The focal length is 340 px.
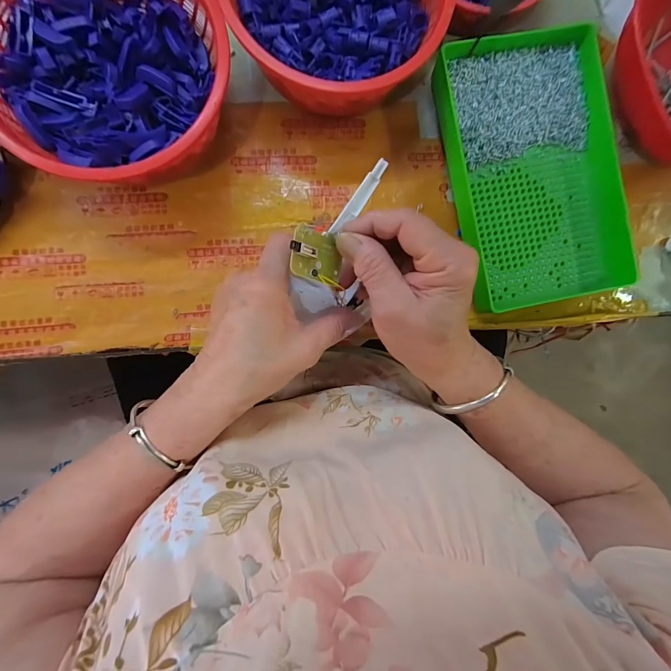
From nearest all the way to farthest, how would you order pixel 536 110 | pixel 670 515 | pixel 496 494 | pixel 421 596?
pixel 421 596, pixel 496 494, pixel 670 515, pixel 536 110

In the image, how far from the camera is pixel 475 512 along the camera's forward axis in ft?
0.593

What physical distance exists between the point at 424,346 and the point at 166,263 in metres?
0.251

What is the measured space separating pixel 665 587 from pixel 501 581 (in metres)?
0.096

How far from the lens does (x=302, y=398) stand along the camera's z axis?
28.9cm

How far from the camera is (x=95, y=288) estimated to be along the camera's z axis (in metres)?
0.313

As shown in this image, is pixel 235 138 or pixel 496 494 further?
pixel 235 138

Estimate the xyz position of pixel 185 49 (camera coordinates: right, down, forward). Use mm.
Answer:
(-123, -235, 278)

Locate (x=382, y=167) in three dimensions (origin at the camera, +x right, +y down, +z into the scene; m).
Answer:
(0.031, -0.111, 0.223)

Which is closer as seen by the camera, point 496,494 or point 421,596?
point 421,596

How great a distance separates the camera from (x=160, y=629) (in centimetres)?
14.6

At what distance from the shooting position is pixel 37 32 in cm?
25.5

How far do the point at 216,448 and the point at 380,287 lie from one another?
15.7cm

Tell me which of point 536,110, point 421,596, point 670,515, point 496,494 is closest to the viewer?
point 421,596

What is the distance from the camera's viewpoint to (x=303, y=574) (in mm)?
164

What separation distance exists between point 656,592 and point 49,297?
1.563ft

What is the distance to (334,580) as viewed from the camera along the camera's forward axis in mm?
165

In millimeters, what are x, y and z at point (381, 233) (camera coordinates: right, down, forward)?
(28, -63, 210)

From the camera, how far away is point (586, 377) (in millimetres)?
1155

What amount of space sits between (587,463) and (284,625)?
25.9cm

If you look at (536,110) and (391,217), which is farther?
(536,110)

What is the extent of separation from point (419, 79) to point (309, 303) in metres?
0.259

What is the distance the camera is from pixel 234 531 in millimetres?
176
